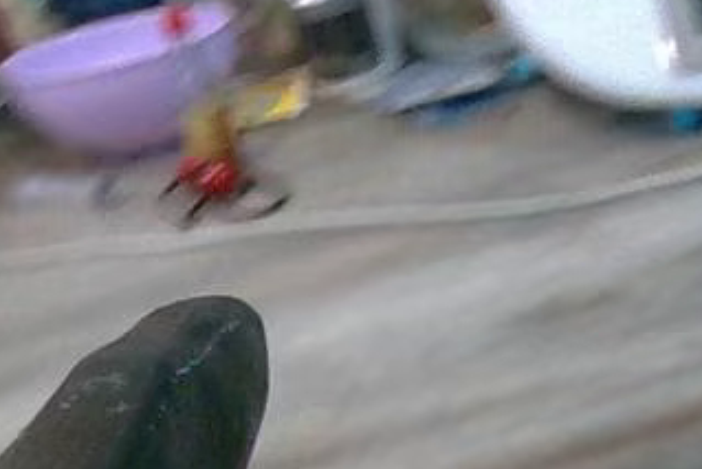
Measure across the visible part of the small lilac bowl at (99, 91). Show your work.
Physical size: about 12.3 cm
Opposite edges: (16, 110), (235, 61)
Size in the image = sqrt((235 - 16)^2 + (110 - 61)^2) = 224 px
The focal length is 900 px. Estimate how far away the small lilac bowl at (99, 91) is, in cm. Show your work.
Distance = focal length * physical size / size in the image = 900 * 12.3 / 224 = 49.4 cm
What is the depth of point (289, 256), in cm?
38.0
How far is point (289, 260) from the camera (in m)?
0.376
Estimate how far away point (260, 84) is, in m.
0.581
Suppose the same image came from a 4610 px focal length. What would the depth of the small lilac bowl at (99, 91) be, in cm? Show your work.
Distance = focal length * physical size / size in the image = 4610 * 12.3 / 224 = 253.1 cm
